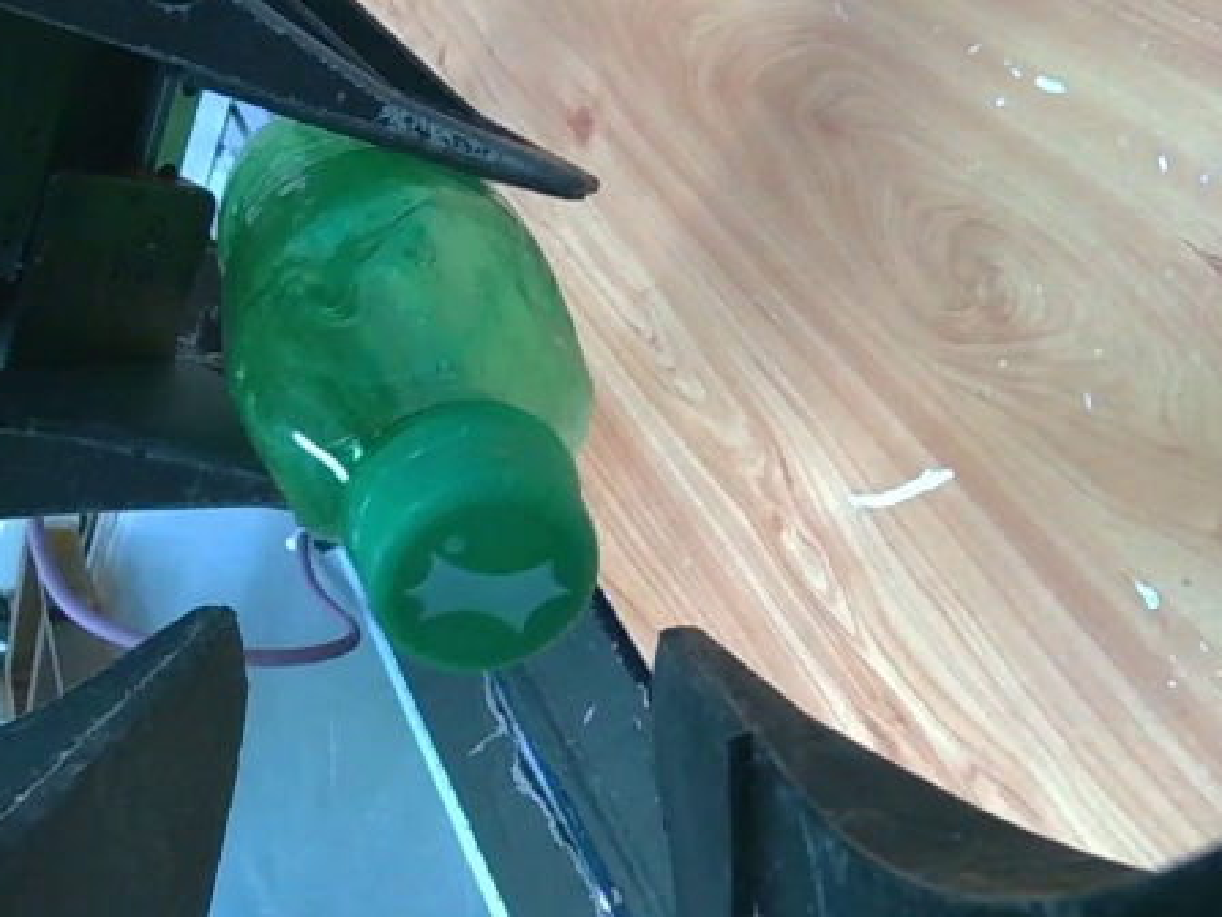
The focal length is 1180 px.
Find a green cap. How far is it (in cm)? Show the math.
Position in the image: (473, 541)
Edges: (424, 412), (522, 658)
Size in pixels = √((522 - 424)² + (658 - 412)²) = 265 px
Actual size ≈ 3.3 cm
Distance from the camera = focal length × actual size / size in pixels = 1180 × 3.3 / 265 = 14.7 cm
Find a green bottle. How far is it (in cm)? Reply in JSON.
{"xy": [410, 377], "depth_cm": 16.0}
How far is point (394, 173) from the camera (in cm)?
18.9
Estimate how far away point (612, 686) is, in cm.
41.0
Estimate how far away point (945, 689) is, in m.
0.297
